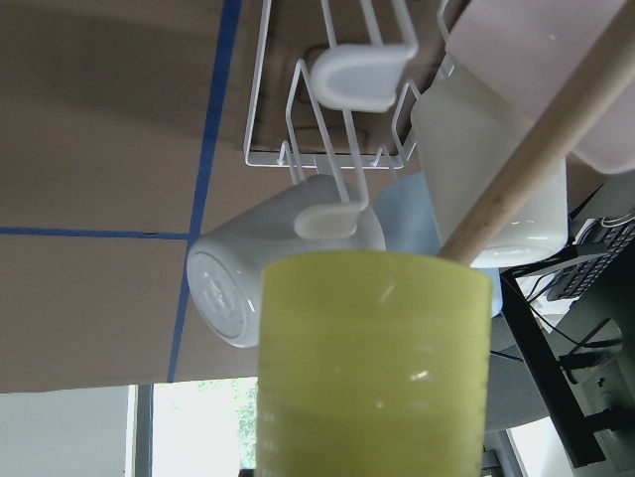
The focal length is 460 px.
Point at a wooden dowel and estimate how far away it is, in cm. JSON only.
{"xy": [602, 75], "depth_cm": 11.6}
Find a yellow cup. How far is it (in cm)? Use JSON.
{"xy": [375, 337], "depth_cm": 10.0}
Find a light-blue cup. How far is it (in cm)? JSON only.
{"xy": [404, 211], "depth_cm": 27.0}
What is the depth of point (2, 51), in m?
0.26
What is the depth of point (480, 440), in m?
0.11
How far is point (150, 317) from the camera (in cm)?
54.3
